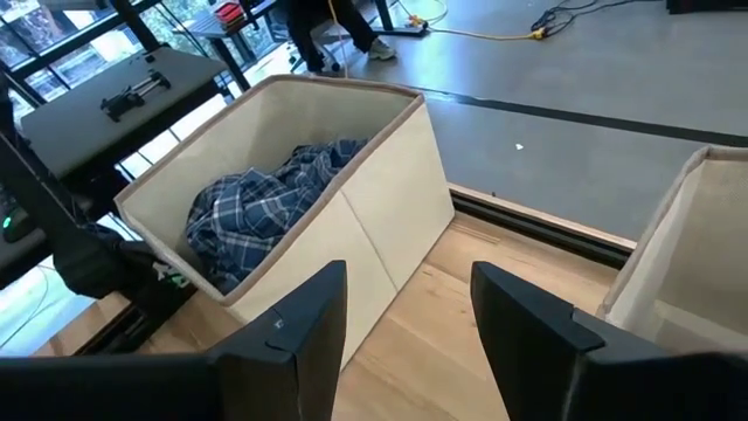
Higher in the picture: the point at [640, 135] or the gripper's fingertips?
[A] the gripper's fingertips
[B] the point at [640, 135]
[B] the point at [640, 135]
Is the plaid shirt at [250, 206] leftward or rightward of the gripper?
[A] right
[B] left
[B] left
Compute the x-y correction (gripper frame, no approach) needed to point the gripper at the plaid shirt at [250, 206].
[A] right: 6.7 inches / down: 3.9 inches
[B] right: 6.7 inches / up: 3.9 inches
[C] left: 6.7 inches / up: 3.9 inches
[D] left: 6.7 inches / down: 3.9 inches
[D] left: 6.7 inches / down: 3.9 inches
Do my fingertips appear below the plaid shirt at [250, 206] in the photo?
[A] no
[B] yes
[B] yes
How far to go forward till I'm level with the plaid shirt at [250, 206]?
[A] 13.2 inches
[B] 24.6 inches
[A] 13.2 inches
